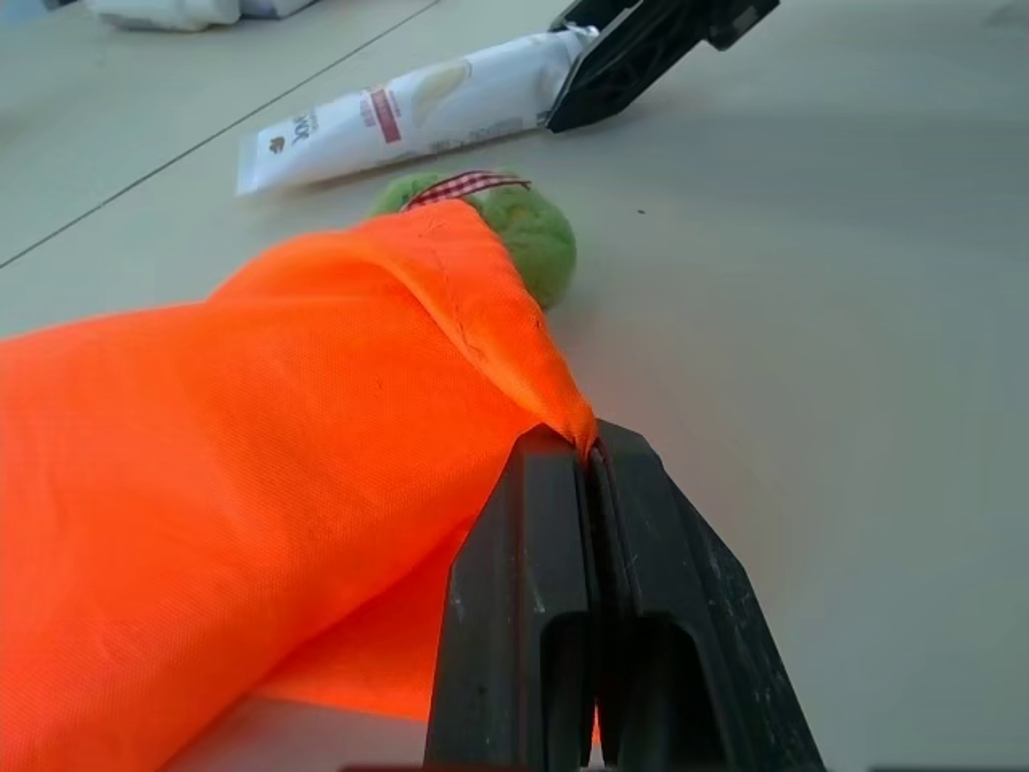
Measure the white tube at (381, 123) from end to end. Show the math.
Physical span ≈ 14.7 cm
Edges: (241, 164), (570, 70)
Span in the image = √((570 − 241)² + (164 − 70)²) = 342 px
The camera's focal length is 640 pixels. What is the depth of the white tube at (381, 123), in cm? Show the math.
Depth = focal length × physical span / span in the image = 640 × 14.7 / 342 = 27.5 cm
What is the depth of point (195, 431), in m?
0.126
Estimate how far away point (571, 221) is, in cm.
22.2
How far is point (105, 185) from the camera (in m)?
0.300
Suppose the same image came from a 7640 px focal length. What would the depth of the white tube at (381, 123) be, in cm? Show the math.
Depth = focal length × physical span / span in the image = 7640 × 14.7 / 342 = 328.4 cm
